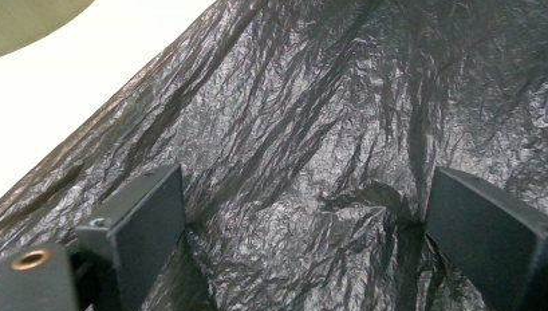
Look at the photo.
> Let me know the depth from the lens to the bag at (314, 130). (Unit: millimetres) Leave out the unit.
118
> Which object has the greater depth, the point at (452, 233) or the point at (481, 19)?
point at (481, 19)
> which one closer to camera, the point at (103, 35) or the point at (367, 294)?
point at (367, 294)
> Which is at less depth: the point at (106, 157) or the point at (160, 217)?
point at (160, 217)
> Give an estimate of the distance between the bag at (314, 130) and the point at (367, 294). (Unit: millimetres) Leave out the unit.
62
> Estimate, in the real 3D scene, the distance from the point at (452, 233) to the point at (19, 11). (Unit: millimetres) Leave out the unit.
203
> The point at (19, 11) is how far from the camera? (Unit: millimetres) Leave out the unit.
140
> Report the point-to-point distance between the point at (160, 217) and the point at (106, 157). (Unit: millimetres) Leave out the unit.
54
